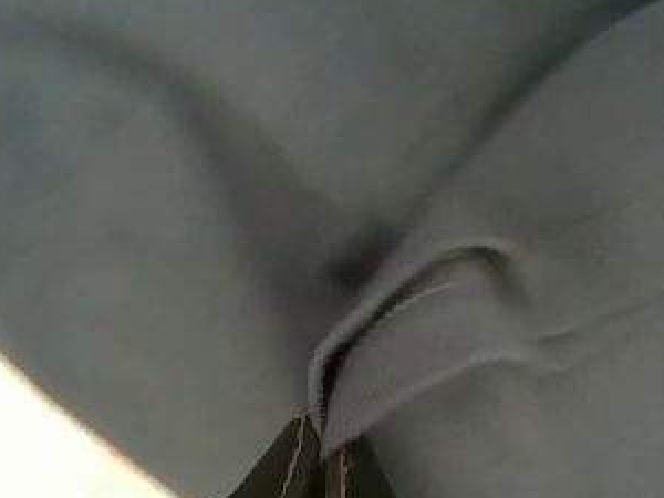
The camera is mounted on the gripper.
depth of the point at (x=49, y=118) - 18.4 centimetres
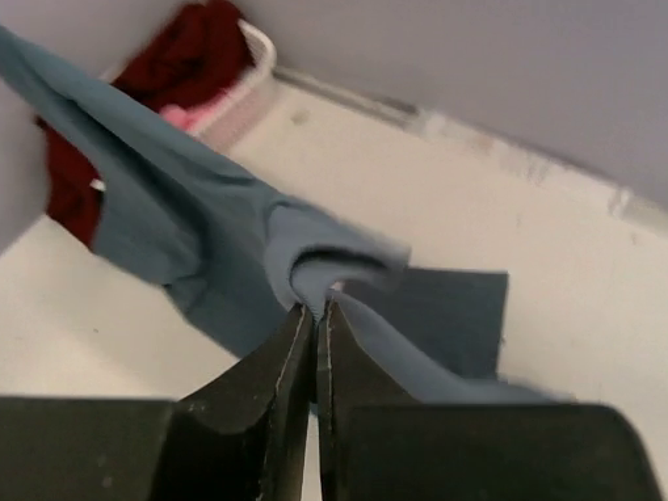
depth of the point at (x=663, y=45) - 48.4 centimetres
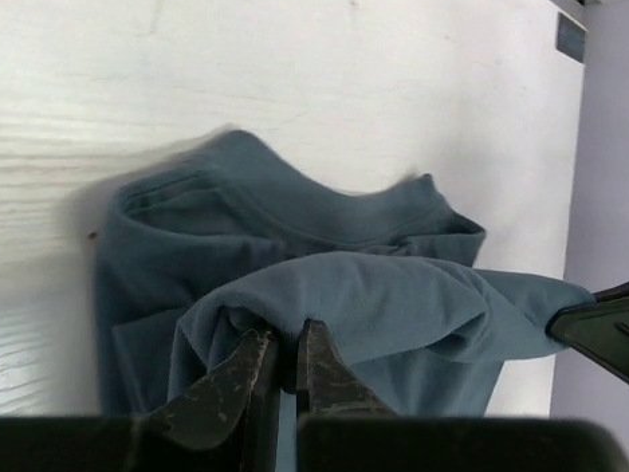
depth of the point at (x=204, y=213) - 20.2 centimetres
